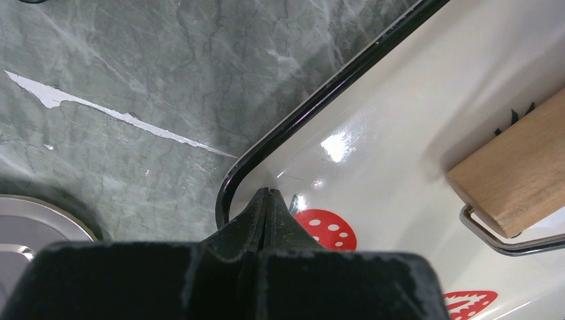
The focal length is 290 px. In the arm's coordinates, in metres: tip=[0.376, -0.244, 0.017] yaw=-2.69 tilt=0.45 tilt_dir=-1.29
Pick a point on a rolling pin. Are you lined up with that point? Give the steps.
Rolling pin: pixel (507, 180)
Where the gripper would land: (269, 189)
Error right in the picture ≈ 0.113 m
Error up in the picture ≈ 0.014 m
Picture right, in the arm's axes = (cos(yaw), sin(yaw)) = (cos(-2.69), sin(-2.69)) = (-0.900, -0.436)
Picture up, in the arm's axes = (-sin(yaw), cos(yaw)) = (0.436, -0.900)
Move = error right × picture right + error up × picture up = 0.113 × (-0.900, -0.436) + 0.014 × (0.436, -0.900) = (-0.096, -0.062) m
Target = tip + move = (0.376, -0.244) + (-0.096, -0.062) = (0.280, -0.306) m
Length of the move = √((-0.096)² + (-0.062)²) = 0.114 m
Lined up (within 0.02 m)? 0.114 ≥ 0.02, so no
